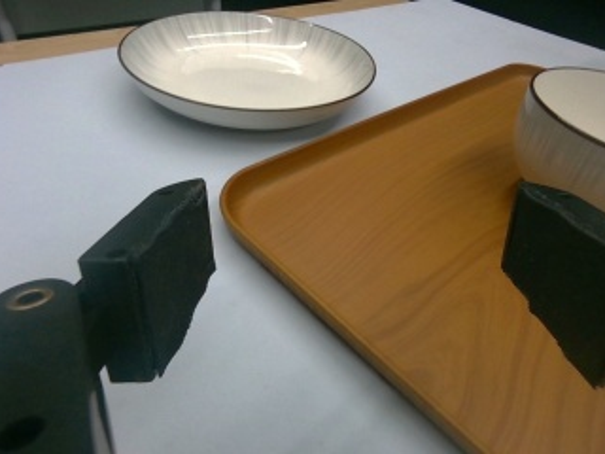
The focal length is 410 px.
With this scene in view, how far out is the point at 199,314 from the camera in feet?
0.551

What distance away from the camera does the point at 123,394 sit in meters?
0.141

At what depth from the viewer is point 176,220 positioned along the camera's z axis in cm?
8.6

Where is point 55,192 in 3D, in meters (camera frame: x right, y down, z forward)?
(-0.124, -0.018, 0.215)

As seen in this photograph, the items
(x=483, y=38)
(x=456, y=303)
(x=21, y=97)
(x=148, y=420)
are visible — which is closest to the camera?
(x=148, y=420)

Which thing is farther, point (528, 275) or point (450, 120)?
point (450, 120)

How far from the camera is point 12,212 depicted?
0.661 ft

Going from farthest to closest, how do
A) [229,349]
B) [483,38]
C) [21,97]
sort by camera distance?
1. [483,38]
2. [21,97]
3. [229,349]

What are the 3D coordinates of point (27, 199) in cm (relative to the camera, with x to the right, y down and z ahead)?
(-13.4, -1.3, 20.9)

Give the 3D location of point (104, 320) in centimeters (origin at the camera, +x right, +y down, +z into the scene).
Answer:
(-3.4, 1.6, 7.4)

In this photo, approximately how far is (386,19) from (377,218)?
15.49 inches

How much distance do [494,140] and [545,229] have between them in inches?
9.19

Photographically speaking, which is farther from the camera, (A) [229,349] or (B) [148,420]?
(A) [229,349]

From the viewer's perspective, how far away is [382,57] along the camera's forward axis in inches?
16.09

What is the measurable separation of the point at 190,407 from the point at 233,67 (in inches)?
10.92

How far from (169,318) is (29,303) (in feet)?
0.076

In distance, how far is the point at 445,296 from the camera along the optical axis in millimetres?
182

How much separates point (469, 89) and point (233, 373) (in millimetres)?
315

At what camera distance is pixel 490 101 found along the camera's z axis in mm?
350

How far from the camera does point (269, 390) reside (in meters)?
0.146

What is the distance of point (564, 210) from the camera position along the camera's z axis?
86 mm

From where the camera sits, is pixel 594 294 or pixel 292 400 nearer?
pixel 594 294

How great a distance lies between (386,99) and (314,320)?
0.751 ft
